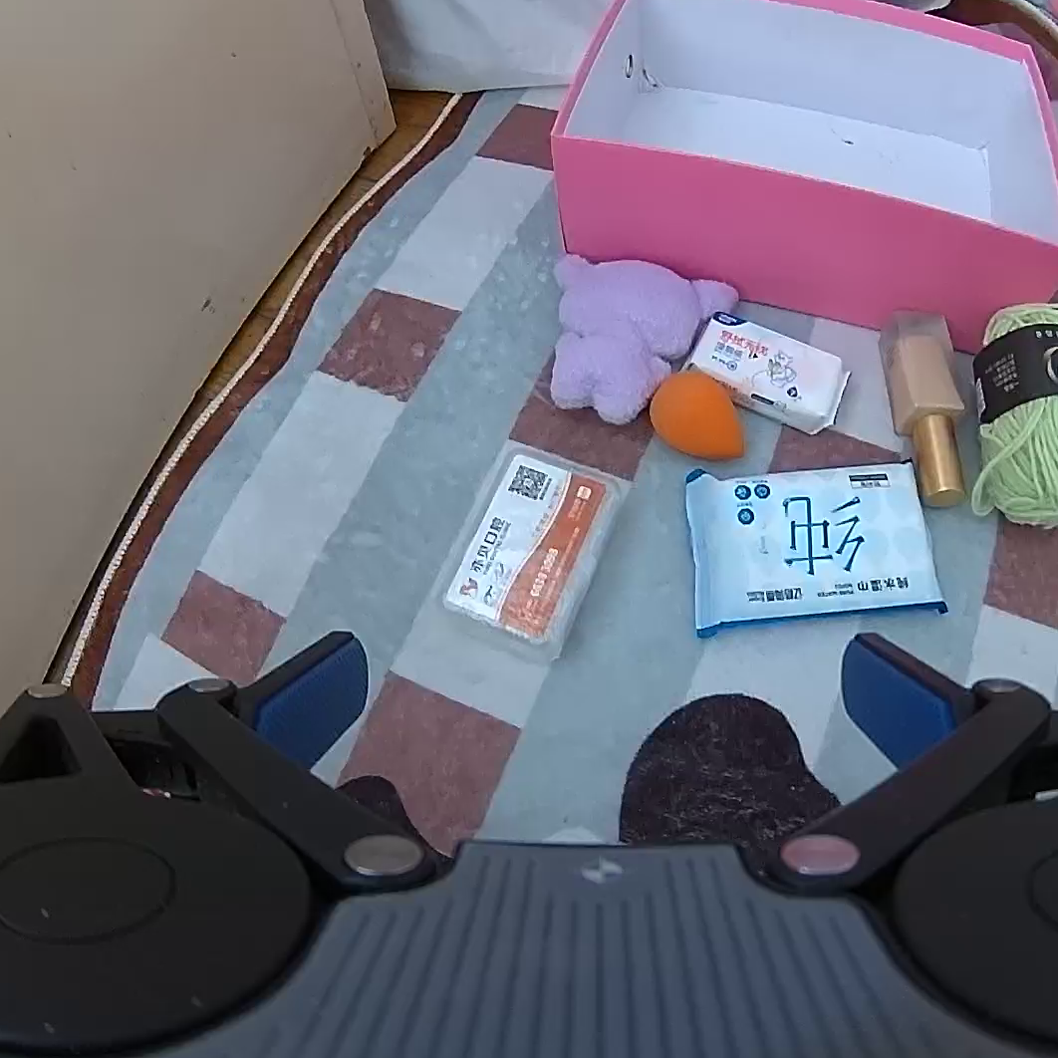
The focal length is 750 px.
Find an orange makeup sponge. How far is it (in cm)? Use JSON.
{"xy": [695, 417], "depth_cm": 36.8}
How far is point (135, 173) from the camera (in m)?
0.308
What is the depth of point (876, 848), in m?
0.060
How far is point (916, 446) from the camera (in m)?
0.377
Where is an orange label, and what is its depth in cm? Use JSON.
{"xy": [557, 558], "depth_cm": 33.5}
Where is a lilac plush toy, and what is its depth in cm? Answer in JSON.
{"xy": [621, 331], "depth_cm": 38.5}
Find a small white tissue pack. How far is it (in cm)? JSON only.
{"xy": [770, 371], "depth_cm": 38.9}
